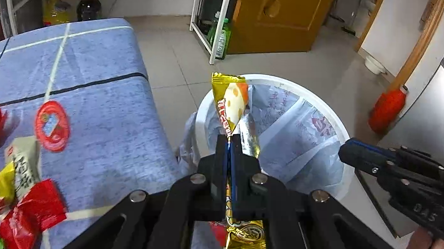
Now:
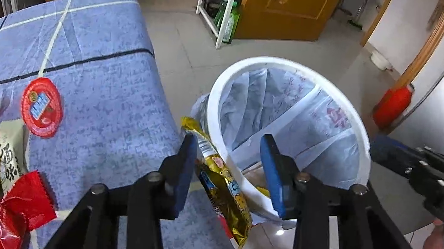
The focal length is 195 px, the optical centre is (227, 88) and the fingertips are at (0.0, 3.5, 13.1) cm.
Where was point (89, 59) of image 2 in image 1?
[91, 83]
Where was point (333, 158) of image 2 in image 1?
[320, 165]
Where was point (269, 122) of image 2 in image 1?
[258, 134]
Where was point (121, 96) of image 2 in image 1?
[119, 115]
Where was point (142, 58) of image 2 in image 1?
[137, 81]
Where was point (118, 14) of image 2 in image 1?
[114, 39]
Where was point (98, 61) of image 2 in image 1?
[99, 85]
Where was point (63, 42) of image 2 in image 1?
[65, 66]
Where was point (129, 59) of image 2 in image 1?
[126, 82]
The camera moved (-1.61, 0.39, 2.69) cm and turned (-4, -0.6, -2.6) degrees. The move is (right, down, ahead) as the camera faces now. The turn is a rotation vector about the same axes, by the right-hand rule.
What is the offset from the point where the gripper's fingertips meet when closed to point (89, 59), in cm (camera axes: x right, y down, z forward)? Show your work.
Same point in image 1: (91, 83)
Lens distortion: too large to triangulate
Depth ≈ 17.6 cm
Right of the camera ≈ -15.3 cm
Down from the camera ≈ -3.3 cm
From the fingertips = (right, down, depth) - fingertips = (-15.3, -3.3, 17.6) - (0.0, 3.5, 13.1) = (-15.3, -6.8, 4.5) cm
Would closing now pinch that exact spot? no
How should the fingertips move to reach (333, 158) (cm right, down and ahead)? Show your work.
Same point in image 1: (320, 165)
Lens distortion: too large to triangulate
Depth ≈ 27.1 cm
Right of the camera ≈ 17.4 cm
Down from the camera ≈ 11.5 cm
From the fingertips = (right, down, depth) - fingertips = (17.4, 11.5, 27.1) - (0.0, 3.5, 13.1) = (17.4, 8.0, 14.0) cm
Would closing now pinch that exact spot? no
